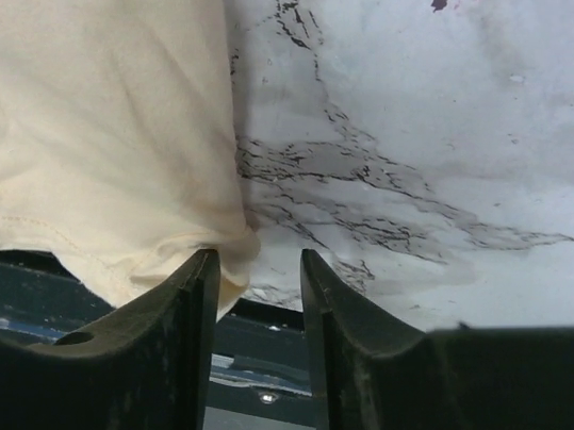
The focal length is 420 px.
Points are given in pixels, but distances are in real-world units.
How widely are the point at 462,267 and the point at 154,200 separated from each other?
112 mm

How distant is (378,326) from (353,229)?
0.07 meters

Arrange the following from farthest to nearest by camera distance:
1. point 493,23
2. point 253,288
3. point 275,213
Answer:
point 253,288 → point 275,213 → point 493,23

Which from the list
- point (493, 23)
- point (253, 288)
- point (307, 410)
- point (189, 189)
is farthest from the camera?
point (307, 410)

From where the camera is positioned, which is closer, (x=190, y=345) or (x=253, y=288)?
(x=190, y=345)

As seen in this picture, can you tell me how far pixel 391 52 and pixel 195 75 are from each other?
0.154 feet

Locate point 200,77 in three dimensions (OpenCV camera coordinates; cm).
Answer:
(-2.0, -3.3, 9.7)

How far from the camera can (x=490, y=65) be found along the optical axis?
99 mm

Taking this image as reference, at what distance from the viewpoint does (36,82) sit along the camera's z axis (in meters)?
0.10

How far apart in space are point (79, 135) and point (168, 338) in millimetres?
66

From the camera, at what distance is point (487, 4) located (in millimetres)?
89

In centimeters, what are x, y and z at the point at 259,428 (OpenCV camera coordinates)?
(-2.1, 15.8, 31.1)

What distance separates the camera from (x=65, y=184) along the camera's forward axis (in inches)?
5.26

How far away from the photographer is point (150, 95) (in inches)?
3.89

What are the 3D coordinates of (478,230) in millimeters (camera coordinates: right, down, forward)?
(64, 5, 141)

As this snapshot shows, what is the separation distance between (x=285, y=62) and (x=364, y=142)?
32 millimetres

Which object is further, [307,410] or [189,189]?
[307,410]

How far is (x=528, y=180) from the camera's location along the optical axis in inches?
4.85

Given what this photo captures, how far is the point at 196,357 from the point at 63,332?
163 mm

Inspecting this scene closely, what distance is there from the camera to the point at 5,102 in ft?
0.37

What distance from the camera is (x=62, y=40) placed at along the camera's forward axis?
0.09 metres

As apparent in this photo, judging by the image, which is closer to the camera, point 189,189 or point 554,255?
point 189,189

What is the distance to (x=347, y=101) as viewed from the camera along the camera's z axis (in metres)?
0.11
